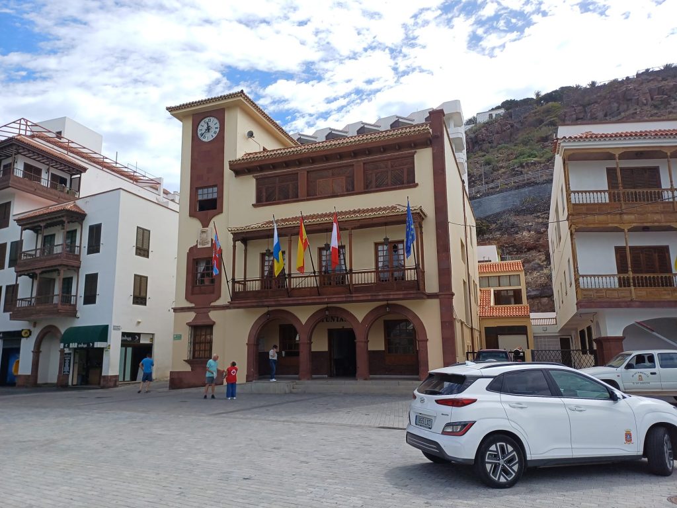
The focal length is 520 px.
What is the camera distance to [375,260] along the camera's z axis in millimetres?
23641

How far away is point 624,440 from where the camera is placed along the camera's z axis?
718 cm

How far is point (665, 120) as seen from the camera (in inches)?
960

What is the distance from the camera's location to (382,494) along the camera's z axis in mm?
6582

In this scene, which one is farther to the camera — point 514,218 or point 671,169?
point 514,218

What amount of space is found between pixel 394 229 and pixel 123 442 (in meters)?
15.4

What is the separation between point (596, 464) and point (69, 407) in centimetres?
1792

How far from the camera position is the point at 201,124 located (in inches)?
1123

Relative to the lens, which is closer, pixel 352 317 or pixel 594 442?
pixel 594 442

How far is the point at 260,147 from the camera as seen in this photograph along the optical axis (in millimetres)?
29406

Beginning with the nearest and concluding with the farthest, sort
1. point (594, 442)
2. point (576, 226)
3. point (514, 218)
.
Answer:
1. point (594, 442)
2. point (576, 226)
3. point (514, 218)

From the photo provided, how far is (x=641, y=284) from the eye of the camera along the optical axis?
21812 millimetres

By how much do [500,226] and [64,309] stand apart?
2265 inches

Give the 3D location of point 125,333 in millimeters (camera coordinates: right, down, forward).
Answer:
(-12653, 4703, 30812)

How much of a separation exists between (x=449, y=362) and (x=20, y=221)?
2891 centimetres

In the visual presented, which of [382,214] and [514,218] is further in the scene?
[514,218]

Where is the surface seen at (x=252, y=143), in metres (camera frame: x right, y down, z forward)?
(-4.79, -6.11, 28.73)

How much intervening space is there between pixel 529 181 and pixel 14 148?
66997 millimetres

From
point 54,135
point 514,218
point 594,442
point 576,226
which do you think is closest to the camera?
point 594,442

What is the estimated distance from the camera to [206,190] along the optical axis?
27766 millimetres

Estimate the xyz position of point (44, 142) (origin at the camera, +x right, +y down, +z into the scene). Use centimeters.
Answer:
(-2216, -840, 3903)

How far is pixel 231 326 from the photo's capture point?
25.6m

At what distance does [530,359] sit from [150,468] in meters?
27.3
